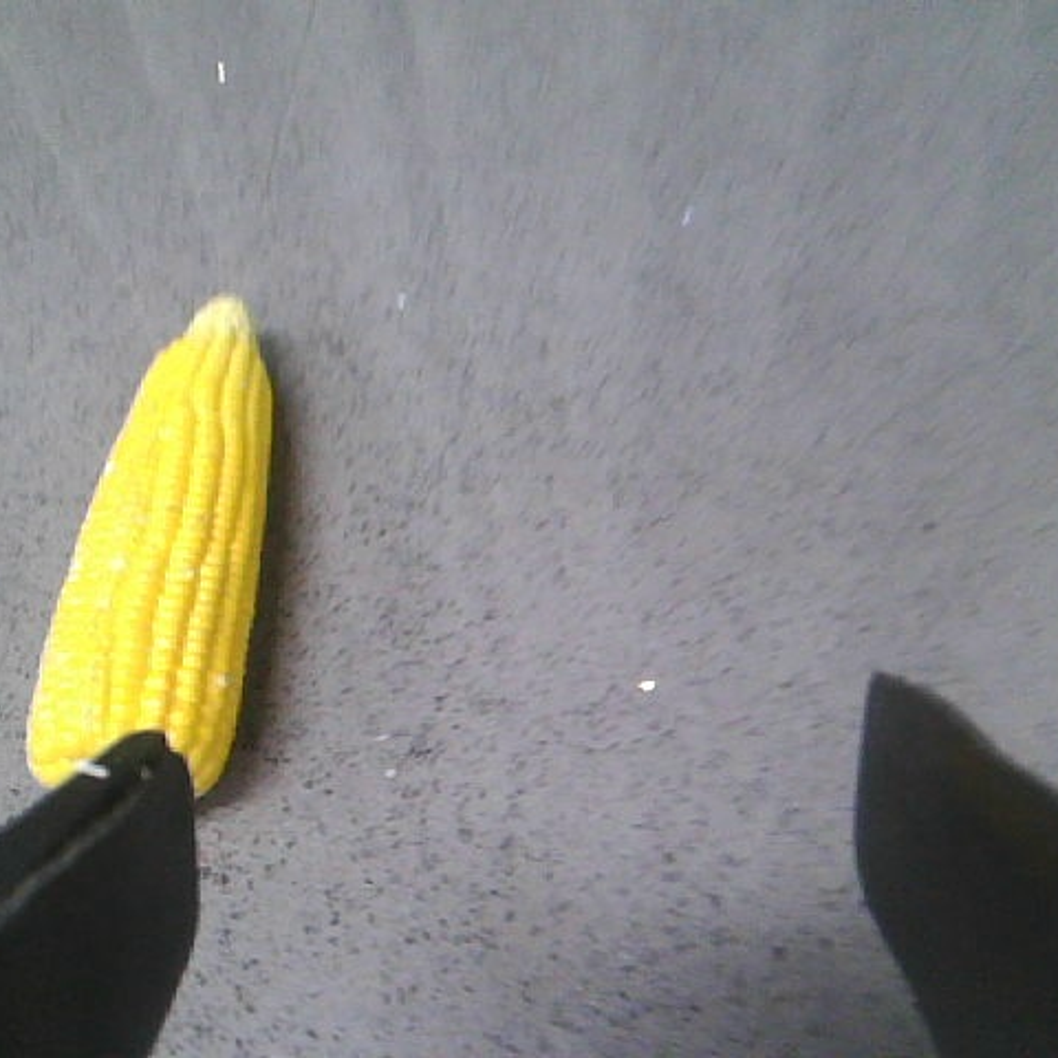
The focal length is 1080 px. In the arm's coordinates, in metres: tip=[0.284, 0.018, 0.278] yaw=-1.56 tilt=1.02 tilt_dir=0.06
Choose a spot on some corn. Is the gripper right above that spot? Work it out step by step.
Corn: at (148, 638)
Going straight down, the gripper lands: below the picture
Offset right in the picture ≈ -0.108 m
Offset up in the picture ≈ 0.098 m
Picture right, in the arm's axes = (cos(yaw), sin(yaw)) = (cos(-1.56), sin(-1.56)) = (0.011, -1.000)
Picture up, in the arm's axes = (-sin(yaw), cos(yaw)) = (1.000, 0.011)
Move = offset right × picture right + offset up × picture up = -0.108 × (0.011, -1.000) + 0.098 × (1.000, 0.011) = (0.097, 0.109) m
Target = tip + move = (0.284, 0.018) + (0.097, 0.109) = (0.381, 0.127) m
Distance to move = √(0.097² + 0.109²) = 0.146 m
Lined up (within 0.02 m)? 0.146 ≥ 0.02, so no
